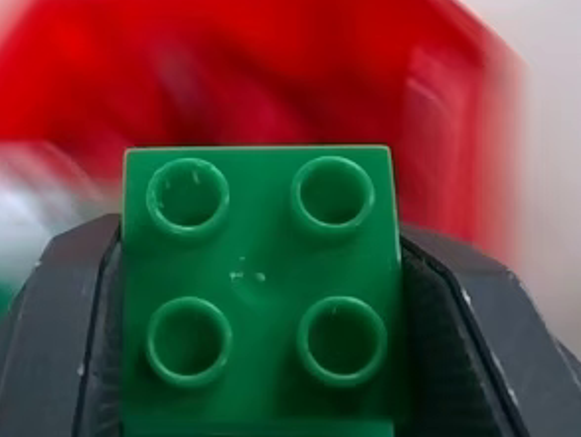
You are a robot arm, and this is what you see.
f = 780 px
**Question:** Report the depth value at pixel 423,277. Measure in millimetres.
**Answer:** 80 mm.

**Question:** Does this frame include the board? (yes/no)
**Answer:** No.

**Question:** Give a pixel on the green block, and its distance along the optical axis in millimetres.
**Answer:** 257,283, 85 mm

